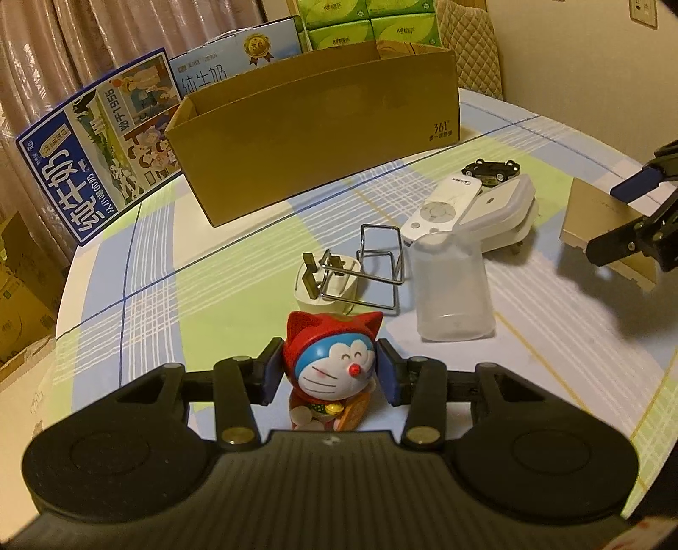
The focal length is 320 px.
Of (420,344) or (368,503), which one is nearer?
(368,503)

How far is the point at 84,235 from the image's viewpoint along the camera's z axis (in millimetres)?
401

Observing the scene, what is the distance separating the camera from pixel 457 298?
0.639 ft

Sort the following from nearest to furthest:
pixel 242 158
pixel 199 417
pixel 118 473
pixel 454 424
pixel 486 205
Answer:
1. pixel 118 473
2. pixel 454 424
3. pixel 199 417
4. pixel 486 205
5. pixel 242 158

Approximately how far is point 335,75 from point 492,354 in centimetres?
27.7

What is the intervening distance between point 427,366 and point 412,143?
320mm

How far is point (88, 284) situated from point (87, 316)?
0.067 meters

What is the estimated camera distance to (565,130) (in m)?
0.353

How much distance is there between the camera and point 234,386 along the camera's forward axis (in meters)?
0.083

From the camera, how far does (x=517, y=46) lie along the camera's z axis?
0.678 metres

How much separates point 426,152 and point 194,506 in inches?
15.74

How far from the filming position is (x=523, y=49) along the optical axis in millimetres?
666

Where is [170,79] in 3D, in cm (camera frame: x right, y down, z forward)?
(-25.5, -30.1, 38.9)

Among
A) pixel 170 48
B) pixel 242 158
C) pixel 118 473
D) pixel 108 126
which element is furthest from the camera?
pixel 170 48

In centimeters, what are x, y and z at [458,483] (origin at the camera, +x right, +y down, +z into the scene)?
(2.4, 4.0, 4.5)

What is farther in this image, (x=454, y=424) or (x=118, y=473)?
(x=454, y=424)

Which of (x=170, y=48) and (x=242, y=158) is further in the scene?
(x=170, y=48)

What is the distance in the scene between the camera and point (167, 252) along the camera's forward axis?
0.335m

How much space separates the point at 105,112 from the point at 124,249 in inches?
8.59

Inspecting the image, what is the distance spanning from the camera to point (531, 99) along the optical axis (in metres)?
0.760

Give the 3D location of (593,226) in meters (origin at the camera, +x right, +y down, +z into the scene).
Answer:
(0.182, -0.029, 0.162)

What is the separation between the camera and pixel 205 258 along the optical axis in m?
0.310

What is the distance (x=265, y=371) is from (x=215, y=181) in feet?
0.831
